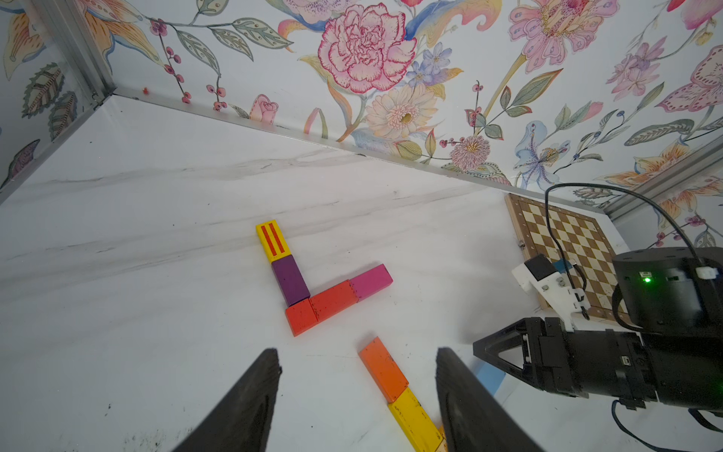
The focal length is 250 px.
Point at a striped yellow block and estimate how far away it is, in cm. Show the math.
Position in the image: (269, 232)
Edges: (265, 223), (280, 258)
Apparent size = √((280 − 265)² + (258 − 223)²) = 38 px
Real size ≈ 5.3 cm
Depth = focal length × real size / apparent size = 250 × 5.3 / 38 = 34.9 cm
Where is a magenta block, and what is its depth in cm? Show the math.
Position in the image: (372, 280)
Edges: (354, 291), (388, 273)
Apparent size = √((388 − 354)² + (291 − 273)²) = 38 px
Real size ≈ 5.6 cm
Depth = focal length × real size / apparent size = 250 × 5.6 / 38 = 36.8 cm
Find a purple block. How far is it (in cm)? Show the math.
Position in the image: (284, 267)
Edges: (281, 258), (299, 301)
Apparent size = √((299 − 281)² + (301 − 258)²) = 47 px
Real size ≈ 5.8 cm
Depth = focal length × real size / apparent size = 250 × 5.8 / 47 = 30.9 cm
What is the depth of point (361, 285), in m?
0.34
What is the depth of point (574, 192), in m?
0.67
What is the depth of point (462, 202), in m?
0.52
